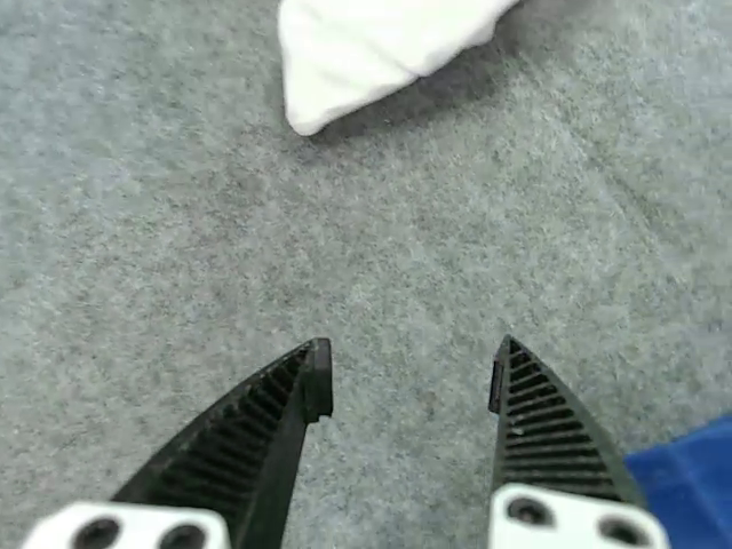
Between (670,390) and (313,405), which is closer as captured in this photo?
(313,405)

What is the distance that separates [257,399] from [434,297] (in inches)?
4.52

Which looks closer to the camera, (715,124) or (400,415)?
(400,415)

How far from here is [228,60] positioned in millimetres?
219

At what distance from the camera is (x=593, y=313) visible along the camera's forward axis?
209 mm

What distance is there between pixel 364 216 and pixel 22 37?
16.2 centimetres

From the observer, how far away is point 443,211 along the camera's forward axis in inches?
8.38

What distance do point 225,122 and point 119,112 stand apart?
0.043 metres

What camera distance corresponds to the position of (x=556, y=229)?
213mm

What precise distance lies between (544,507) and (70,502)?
18.4 cm

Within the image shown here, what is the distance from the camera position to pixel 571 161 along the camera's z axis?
21.8cm

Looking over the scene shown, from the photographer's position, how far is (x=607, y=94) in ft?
0.732

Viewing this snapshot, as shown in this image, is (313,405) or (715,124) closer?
(313,405)

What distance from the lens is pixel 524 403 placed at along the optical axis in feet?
0.328

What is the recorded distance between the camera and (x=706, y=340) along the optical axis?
8.22 inches

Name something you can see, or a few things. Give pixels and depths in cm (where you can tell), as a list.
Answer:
- white cloth [366, 47]: 19.0 cm
- blue shirt [686, 486]

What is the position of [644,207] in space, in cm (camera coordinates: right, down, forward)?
(12.0, -2.6, 21.6)

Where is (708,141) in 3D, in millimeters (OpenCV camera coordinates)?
(151, -55, 222)
